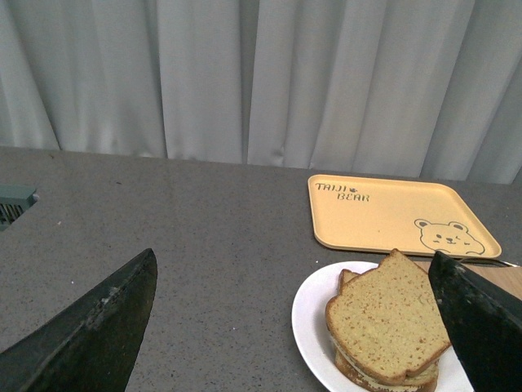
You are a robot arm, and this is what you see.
wrist camera: gripper needs up or down to point at the slice at x=385, y=324?
down

what move, relative to the hand itself, reaches the plate at x=318, y=289
[cm] Use signs: + is left and up and forward.
[-6.4, -23.9, +22.5]

How far across, left or right, is the slice at x=385, y=324 from the jaws? [cm] Use signs: + is left.
-11.9

What's the remaining forward stroke to the slice at x=385, y=324? [cm]
14.7

